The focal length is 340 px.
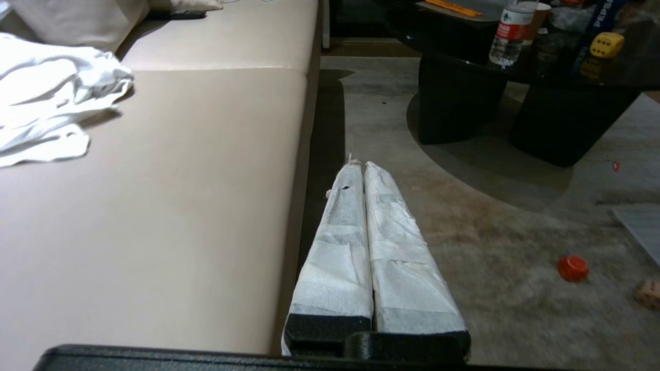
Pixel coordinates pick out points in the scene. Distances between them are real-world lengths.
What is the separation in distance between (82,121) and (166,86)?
187mm

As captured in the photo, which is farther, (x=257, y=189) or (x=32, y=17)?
(x=32, y=17)

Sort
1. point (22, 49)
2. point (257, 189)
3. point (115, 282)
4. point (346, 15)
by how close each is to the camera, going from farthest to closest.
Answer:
1. point (346, 15)
2. point (22, 49)
3. point (257, 189)
4. point (115, 282)

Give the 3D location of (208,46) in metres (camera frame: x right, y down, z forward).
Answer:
(-0.345, -0.417, 0.940)

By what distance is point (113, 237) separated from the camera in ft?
1.35

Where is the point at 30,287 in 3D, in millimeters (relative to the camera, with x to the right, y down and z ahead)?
(-328, 103, 363)

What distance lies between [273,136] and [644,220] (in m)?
1.19

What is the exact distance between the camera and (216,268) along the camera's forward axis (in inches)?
15.13

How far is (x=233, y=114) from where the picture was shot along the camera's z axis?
63.6 centimetres

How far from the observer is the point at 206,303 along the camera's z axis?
35.3cm

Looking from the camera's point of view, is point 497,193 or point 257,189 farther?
point 497,193

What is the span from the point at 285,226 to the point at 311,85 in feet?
1.90

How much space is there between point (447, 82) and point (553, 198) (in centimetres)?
53.1

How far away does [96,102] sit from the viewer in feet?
2.14

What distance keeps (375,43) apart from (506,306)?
191.0 centimetres

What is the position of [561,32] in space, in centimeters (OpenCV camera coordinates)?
(72.2, -50.5, 103.3)

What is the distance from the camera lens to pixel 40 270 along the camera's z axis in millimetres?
378

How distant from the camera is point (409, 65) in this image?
6.377 ft

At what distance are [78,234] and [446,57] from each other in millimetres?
868

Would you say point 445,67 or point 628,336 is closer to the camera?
point 628,336

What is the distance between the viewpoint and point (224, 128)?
1.956 feet

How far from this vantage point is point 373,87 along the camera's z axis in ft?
5.69

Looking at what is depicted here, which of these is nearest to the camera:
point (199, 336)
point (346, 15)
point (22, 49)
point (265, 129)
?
point (199, 336)
